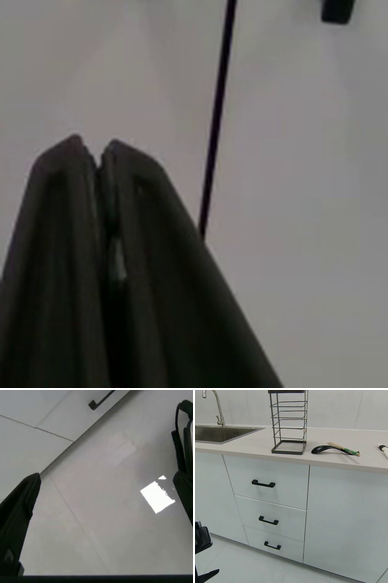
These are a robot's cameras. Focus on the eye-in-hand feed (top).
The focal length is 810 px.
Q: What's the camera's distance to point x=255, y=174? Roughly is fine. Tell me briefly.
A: About 15 inches.
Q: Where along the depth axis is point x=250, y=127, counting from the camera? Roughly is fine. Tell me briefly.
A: The camera is 15 inches from point x=250, y=127.
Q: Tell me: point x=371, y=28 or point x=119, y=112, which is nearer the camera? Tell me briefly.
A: It's point x=371, y=28.
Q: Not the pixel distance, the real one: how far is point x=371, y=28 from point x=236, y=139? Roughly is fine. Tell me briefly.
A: It comes to 3 inches.
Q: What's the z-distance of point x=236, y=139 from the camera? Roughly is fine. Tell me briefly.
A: Roughly 15 inches from the viewpoint.
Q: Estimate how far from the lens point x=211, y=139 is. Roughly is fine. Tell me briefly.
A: 15 inches from the camera.
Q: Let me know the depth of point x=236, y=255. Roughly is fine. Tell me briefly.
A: Roughly 17 inches from the viewpoint.
